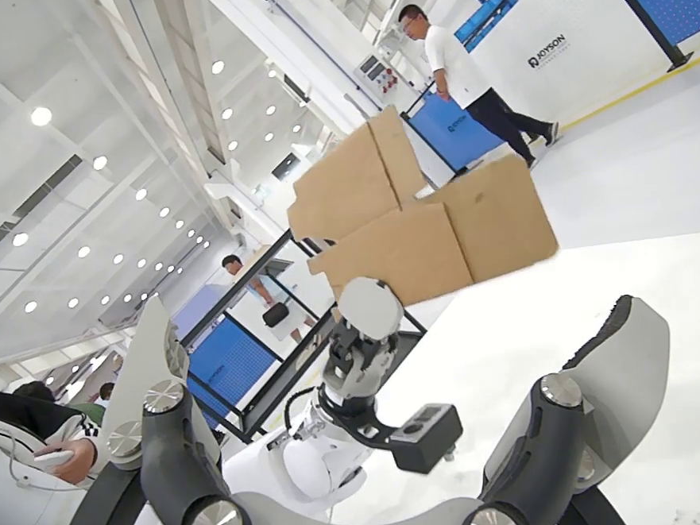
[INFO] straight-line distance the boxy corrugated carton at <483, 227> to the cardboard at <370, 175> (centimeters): 10.5
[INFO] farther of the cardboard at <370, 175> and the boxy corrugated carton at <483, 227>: cardboard
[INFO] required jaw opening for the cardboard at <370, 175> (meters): 0.072
